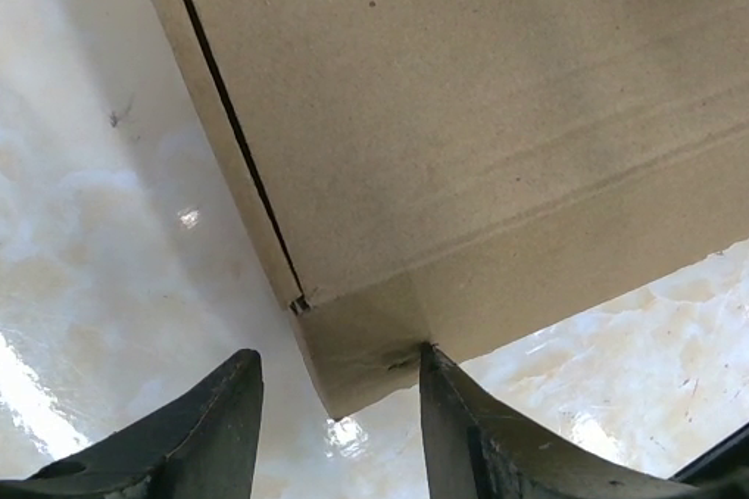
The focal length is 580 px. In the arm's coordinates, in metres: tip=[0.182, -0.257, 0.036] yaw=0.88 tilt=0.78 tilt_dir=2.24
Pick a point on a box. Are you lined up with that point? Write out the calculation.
Box: pixel (489, 127)
Going straight down, the gripper lands at: (337, 363)
Gap right in the image: about 0.028 m
Gap up in the image: about 0.056 m
Image right, in the arm's axes = (cos(yaw), sin(yaw)) = (cos(0.88), sin(0.88)) = (0.637, 0.771)
Image up, in the arm's axes = (-sin(yaw), cos(yaw)) = (-0.771, 0.637)
Move = gap right * image right + gap up * image up = 0.028 * (0.637, 0.771) + 0.056 * (-0.771, 0.637) = (-0.025, 0.057) m
Goal = tip + move = (0.182, -0.257) + (-0.025, 0.057) = (0.157, -0.200) m
Length of the move = sqrt((-0.025)^2 + 0.057^2) = 0.062 m
Lined up (within 0.02 m)? 0.062 >= 0.02, so no
